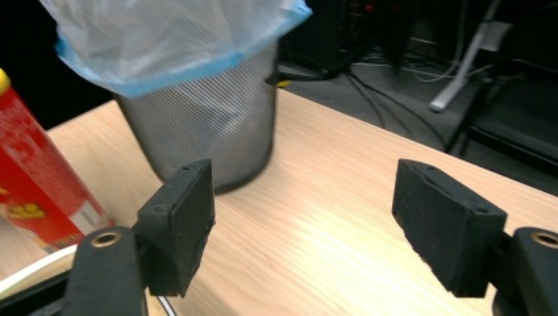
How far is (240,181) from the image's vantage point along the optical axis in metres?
0.390

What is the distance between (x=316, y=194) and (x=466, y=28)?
6.483 feet

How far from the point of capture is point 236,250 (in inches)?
13.04

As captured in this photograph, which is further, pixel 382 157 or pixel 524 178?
pixel 524 178

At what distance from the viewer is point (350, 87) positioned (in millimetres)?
1792

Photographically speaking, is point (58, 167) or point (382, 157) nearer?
point (58, 167)

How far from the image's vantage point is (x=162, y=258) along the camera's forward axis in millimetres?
69

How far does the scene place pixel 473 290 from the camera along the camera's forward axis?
71mm

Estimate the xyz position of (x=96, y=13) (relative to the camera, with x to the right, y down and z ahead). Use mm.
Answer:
(-135, -108, 211)

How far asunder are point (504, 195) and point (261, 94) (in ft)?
1.164

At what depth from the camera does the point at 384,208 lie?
0.372 m

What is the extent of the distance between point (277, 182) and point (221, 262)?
13.4 centimetres

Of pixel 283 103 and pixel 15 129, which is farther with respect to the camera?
pixel 283 103

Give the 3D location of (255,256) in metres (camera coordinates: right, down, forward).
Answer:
(-0.025, 0.111, 0.327)

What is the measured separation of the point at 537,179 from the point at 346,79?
1.103 meters

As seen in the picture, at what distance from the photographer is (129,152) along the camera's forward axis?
45.4 cm

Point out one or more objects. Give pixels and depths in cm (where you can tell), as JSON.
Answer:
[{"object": "can", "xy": [37, 178], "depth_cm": 23.8}, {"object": "mesh bin", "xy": [204, 124]}]

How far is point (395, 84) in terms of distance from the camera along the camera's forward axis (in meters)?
1.808
